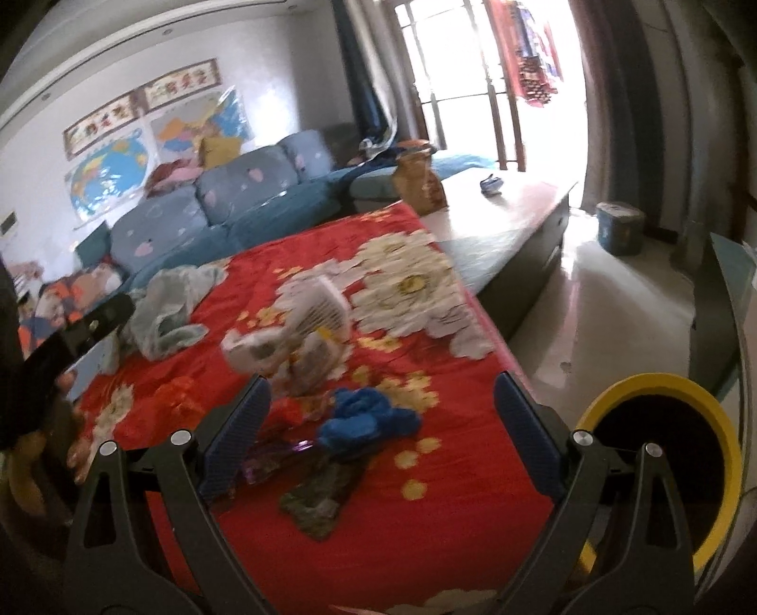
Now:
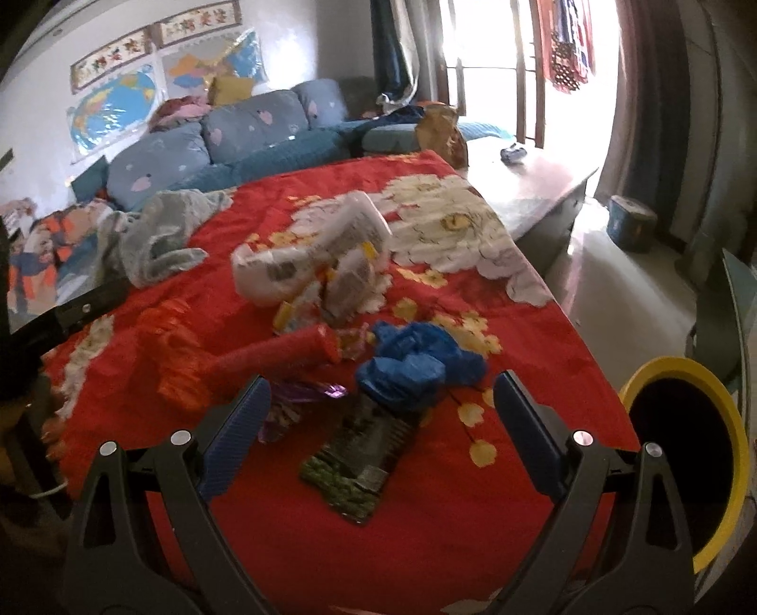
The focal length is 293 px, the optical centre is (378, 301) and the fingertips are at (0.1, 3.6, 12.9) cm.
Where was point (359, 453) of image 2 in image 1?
[317, 490]
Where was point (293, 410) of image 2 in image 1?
[273, 460]
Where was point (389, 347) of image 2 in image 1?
[342, 409]
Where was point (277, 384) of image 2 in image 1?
[259, 442]
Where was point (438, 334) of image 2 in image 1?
[379, 397]
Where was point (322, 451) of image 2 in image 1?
[294, 489]
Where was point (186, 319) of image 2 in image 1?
[192, 392]
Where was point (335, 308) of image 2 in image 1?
[305, 379]
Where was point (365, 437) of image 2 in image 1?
[320, 479]
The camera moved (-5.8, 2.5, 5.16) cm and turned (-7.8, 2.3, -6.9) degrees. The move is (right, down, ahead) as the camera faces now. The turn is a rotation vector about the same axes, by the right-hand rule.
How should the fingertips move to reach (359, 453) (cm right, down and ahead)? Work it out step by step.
Same point in image 1: (317, 490)
Lens distortion: too large to triangulate
Estimated depth ≈ 14.4 cm
Right of the camera ≈ -1.0 cm
Down from the camera ≈ 8.3 cm
From the fingertips = (right, down, depth) - fingertips = (-1.0, 8.3, 14.4) - (0.1, 3.6, 12.9) = (-1.1, 4.7, 1.5) cm
Between the fingers? no
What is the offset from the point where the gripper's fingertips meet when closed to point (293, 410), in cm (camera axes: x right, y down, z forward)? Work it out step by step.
Same point in image 1: (273, 460)
Lens distortion: too large to triangulate
Estimated depth ≈ 16.8 cm
Right of the camera ≈ -5.4 cm
Down from the camera ≈ 6.9 cm
From the fingertips = (right, down, depth) - fingertips = (-5.4, 6.9, 16.8) - (0.1, 3.6, 12.9) = (-5.5, 3.3, 3.9) cm
Between the fingers? no
